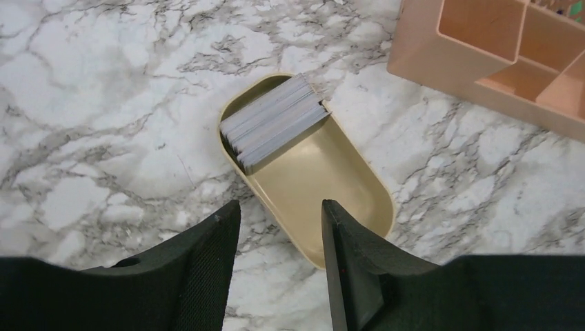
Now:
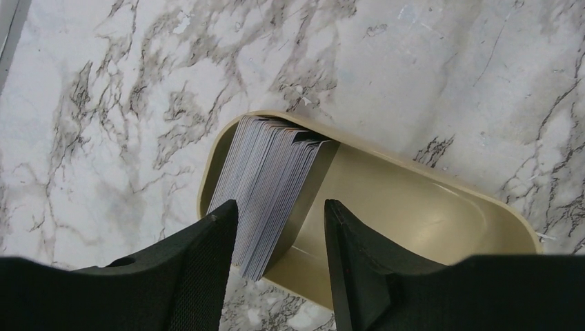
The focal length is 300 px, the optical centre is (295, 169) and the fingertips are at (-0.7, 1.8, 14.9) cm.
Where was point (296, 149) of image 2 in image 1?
[311, 110]
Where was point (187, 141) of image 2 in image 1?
[219, 69]
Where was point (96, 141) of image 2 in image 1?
[140, 20]
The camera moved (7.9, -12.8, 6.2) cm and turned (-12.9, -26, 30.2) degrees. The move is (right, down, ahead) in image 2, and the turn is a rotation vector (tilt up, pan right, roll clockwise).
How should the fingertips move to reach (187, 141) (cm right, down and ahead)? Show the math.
Same point in image 1: (219, 69)
Lens distortion: small
Without the rotation = (219, 69) rotated by (12.9, 26, -30.2) degrees = (291, 16)
Disparity in y = 16 - 141 = -125 px
Pixels from centre = 16 - 169 = -153 px
Depth = (focal length * move down - pixels from centre * move ahead) / disparity = (300 * (-12.8) - (-153) * 6.2) / (-125) = (-3840 - (-948.6)) / (-125) = -2891.4 / (-125) = 23.1 cm
Right of the camera = (x - centre x) * depth / focal length = (187 - 295) * 23.1 / 300 = -8.3 cm
Down from the camera = (y - centre y) * depth / focal length = (141 - 169) * 23.1 / 300 = -2.2 cm
Offset = (right, down, depth) - fingertips = (-8.3, -2.2, 23.1) - (-0.7, 1.8, 14.9) = (-7.6, -4.0, 8.2) cm
If I closed now, would that point be between the fingertips? no
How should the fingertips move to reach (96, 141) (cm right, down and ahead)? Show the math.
Same point in image 1: (140, 20)
Lens distortion: small
Without the rotation = (140, 20) rotated by (12.9, 26, -30.2) degrees = (211, 25)
Disparity in y = 25 - 141 = -116 px
Pixels from centre = 25 - 169 = -144 px
Depth = (focal length * move down - pixels from centre * move ahead) / disparity = (300 * (-12.8) - (-144) * 6.2) / (-116) = (-3840 - (-892.8)) / (-116) = -2947.2 / (-116) = 25.4 cm
Right of the camera ~ -17.0 cm
Down from the camera ~ -2.4 cm
Offset = (right, down, depth) - fingertips = (-17.0, -2.4, 25.4) - (-0.7, 1.8, 14.9) = (-16.3, -4.2, 10.5) cm
If I closed now, would that point be between the fingertips? no
